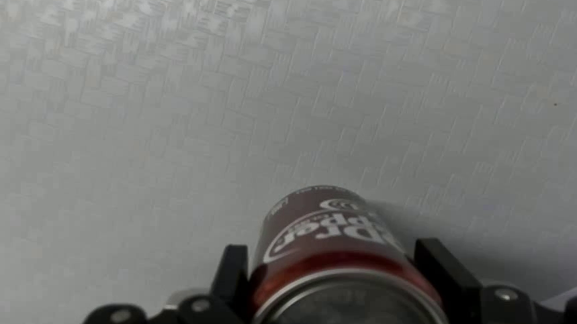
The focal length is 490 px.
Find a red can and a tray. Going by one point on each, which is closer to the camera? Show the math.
Red can: at (344, 300), depth ≈ 12.7 cm
Tray: at (72, 129), depth ≈ 25.7 cm
Comparison: 12.7 < 25.7
Closer to the camera: red can
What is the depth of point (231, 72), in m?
0.24
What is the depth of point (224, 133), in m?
0.25
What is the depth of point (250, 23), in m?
0.23
